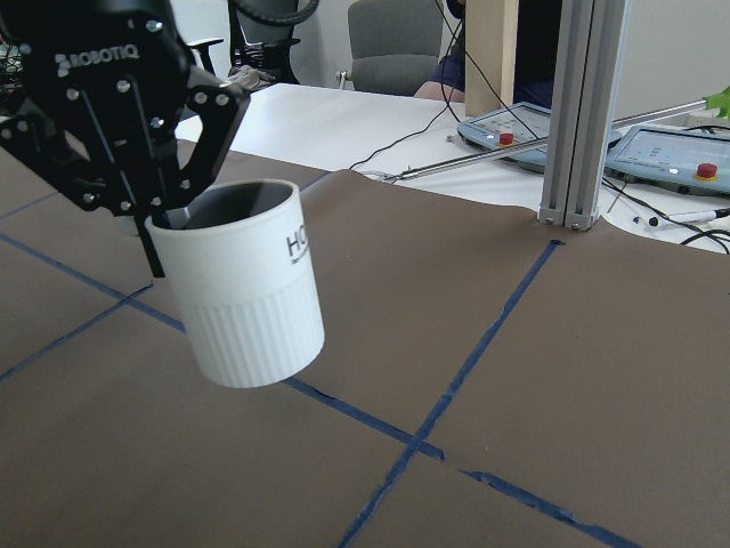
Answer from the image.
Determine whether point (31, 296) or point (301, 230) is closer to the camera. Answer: Point (301, 230).
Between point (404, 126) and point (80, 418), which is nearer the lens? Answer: Point (80, 418).
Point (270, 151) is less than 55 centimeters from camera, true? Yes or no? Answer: No.
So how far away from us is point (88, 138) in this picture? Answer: About 30.8 centimeters.
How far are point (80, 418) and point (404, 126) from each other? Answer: About 104.4 centimeters.
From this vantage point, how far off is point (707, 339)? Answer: About 49.3 centimeters.
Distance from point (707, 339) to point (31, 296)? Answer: About 75.9 centimeters.
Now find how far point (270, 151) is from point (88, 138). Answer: About 97.7 centimeters.
